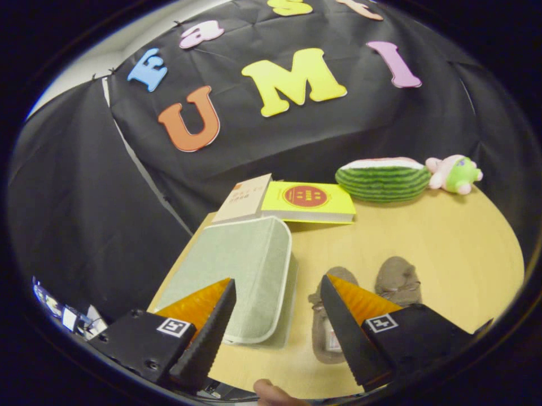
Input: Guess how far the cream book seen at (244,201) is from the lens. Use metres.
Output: Approx. 0.581 metres
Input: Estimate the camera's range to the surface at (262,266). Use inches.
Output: Approx. 9.5 inches
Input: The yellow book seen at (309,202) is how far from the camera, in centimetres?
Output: Approx. 50.4 centimetres
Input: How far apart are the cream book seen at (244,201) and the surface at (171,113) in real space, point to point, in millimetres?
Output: Approx. 632 millimetres
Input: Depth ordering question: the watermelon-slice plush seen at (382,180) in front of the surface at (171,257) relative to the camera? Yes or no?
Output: Yes
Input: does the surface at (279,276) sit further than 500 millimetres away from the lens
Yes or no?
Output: No
